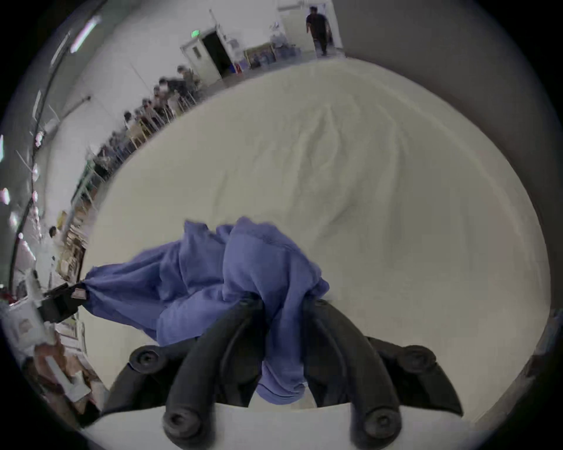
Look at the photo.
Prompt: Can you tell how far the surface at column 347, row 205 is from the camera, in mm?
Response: 201 mm.

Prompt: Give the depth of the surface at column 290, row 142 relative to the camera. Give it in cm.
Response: 29.4 cm.

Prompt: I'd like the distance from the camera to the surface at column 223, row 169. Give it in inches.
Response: 12.5 in.

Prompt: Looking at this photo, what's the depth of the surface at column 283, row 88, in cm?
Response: 47.2 cm.

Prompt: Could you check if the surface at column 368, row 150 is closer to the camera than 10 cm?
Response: No.

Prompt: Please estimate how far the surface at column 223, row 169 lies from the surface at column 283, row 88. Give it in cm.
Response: 43.3 cm.

